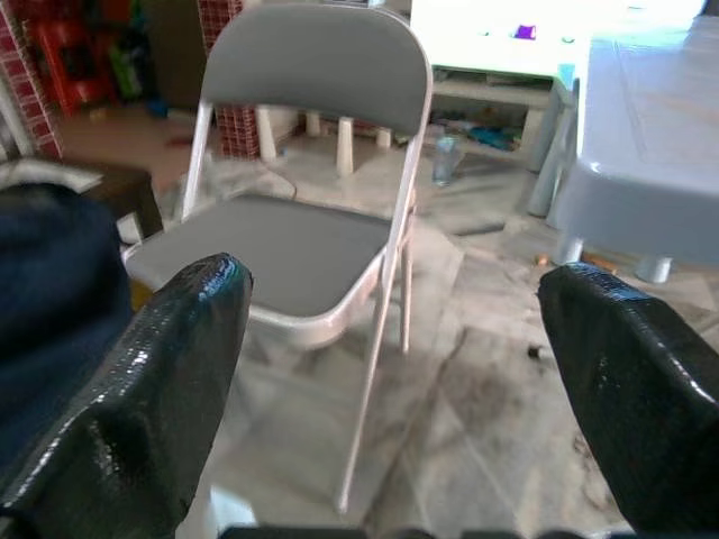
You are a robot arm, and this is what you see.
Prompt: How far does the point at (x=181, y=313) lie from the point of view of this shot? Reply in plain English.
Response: Depth: 0.072m.

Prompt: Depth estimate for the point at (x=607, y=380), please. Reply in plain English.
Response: 0.077m.

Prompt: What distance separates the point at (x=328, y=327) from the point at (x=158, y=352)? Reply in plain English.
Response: Around 0.554m, point to point.

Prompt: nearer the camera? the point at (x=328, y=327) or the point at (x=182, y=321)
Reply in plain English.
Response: The point at (x=182, y=321) is nearer.

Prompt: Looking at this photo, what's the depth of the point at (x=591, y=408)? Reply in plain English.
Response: About 0.082m from the camera.

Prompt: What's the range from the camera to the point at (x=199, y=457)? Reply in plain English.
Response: That's 0.077m.

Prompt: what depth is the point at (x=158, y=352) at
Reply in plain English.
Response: It's about 0.065m away.

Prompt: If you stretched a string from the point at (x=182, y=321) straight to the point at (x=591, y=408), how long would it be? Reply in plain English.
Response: The distance is about 0.072m.

